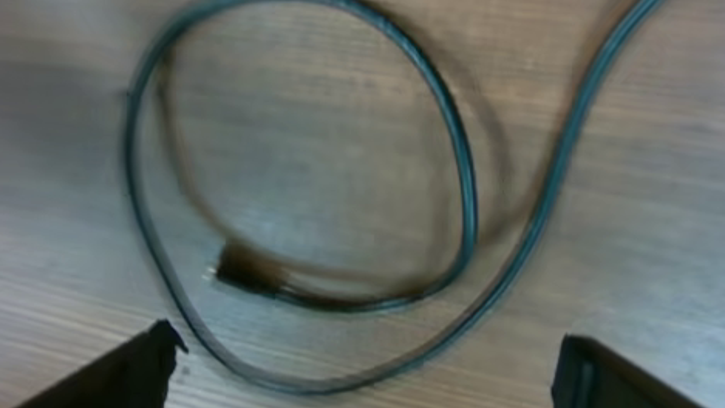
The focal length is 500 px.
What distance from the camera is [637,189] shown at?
175 mm

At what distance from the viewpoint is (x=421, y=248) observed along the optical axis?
0.21 m

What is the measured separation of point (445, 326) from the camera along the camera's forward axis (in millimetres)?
221

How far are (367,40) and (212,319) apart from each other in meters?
0.16

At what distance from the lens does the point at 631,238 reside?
0.602 feet

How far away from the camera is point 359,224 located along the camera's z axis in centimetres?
20.9

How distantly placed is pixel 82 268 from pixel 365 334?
0.15 m

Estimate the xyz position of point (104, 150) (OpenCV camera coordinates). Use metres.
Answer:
(-0.117, -0.024, 0.226)

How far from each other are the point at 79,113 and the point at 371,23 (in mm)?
139

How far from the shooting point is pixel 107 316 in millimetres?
273

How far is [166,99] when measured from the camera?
206 millimetres

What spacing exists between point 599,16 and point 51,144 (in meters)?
0.23

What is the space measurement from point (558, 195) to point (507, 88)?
0.146 ft

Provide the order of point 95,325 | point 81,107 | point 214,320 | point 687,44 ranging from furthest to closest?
point 95,325
point 214,320
point 81,107
point 687,44

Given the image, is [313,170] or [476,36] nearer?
[476,36]

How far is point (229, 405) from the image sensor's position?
0.916 ft

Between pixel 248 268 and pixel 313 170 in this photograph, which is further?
pixel 248 268

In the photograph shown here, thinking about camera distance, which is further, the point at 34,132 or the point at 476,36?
the point at 34,132

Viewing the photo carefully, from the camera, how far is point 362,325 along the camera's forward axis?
9.12 inches

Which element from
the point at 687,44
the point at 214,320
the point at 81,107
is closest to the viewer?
the point at 687,44

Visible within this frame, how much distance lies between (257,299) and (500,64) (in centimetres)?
15.2

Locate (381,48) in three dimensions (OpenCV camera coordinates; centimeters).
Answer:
(0.7, -5.5, 17.6)

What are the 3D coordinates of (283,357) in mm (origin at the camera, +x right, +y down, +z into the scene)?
(-39, 76, 253)
